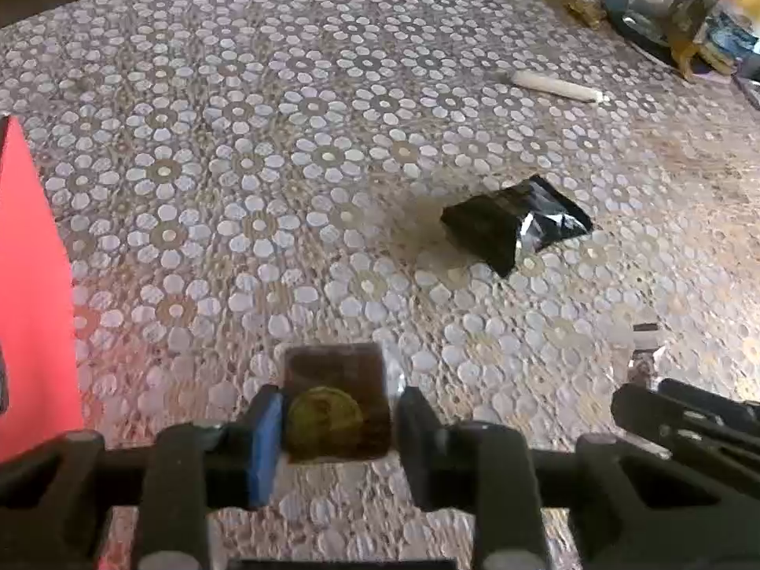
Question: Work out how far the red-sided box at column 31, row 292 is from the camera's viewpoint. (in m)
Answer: Looks like 0.194 meters.

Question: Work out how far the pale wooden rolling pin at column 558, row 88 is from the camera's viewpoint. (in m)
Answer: Looks like 0.422 meters.

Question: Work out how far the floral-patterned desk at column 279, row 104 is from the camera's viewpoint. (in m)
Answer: Looks like 0.373 meters.

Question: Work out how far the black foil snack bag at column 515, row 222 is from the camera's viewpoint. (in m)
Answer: Looks like 0.303 meters.

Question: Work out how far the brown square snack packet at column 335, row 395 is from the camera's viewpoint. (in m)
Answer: Looks like 0.130 meters.

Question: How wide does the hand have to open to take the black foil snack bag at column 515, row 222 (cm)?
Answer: Probably around 4.2 centimeters.

